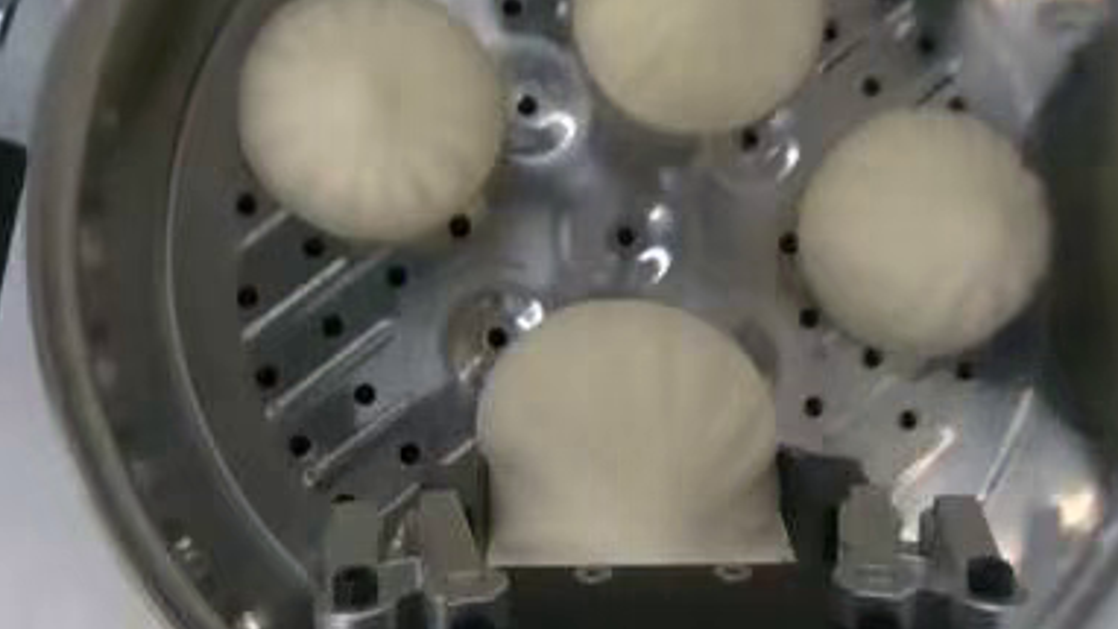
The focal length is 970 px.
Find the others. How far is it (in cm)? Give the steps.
Location: (370, 109)
Opposite edges: (244, 62), (496, 163)
Size in pixels = √((496 - 244)² + (163 - 62)²) = 271 px
Physical size ≈ 7.3 cm
Depth = focal length × physical size / size in pixels = 970 × 7.3 / 271 = 26.1 cm
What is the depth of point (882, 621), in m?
0.149
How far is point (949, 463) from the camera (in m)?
0.303
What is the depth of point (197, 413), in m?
0.282
